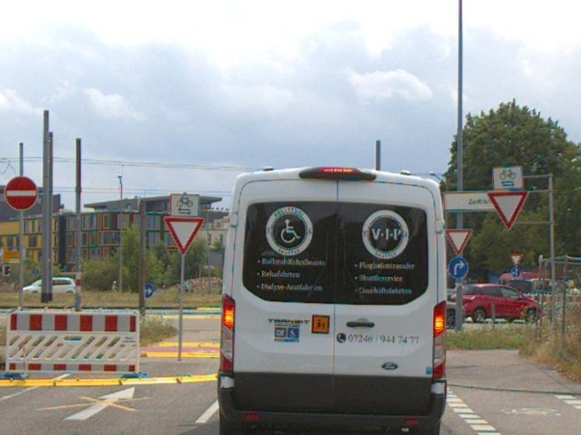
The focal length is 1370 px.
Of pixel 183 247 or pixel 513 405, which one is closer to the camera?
pixel 513 405

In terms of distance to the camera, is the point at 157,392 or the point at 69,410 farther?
the point at 157,392

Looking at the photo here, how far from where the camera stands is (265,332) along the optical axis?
11162 mm

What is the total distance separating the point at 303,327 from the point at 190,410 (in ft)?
21.4

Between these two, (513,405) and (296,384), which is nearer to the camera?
(296,384)

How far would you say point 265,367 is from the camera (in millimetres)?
11118

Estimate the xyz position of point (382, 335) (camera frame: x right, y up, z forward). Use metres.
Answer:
(0.75, -0.92, 11.15)

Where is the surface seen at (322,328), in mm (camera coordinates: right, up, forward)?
(267, -875, 11290)

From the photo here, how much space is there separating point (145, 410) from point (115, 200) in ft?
27.5

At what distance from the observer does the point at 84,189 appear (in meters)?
31.3

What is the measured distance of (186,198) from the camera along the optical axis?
91.2ft

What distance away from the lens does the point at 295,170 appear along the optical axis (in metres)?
11.4

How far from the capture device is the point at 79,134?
2514cm

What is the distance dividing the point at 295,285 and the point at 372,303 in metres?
0.64

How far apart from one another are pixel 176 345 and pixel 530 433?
62.4 ft

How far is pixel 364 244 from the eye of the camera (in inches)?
440

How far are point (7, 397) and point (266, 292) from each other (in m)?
8.92

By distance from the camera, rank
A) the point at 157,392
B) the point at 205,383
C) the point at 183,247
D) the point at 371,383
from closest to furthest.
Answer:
the point at 371,383 < the point at 157,392 < the point at 205,383 < the point at 183,247

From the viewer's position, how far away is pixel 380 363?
1109cm

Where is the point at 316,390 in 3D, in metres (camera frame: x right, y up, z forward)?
(0.21, -1.34, 11.08)

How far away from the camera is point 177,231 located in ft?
91.1

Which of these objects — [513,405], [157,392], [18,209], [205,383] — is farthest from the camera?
[18,209]

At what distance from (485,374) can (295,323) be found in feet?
43.4
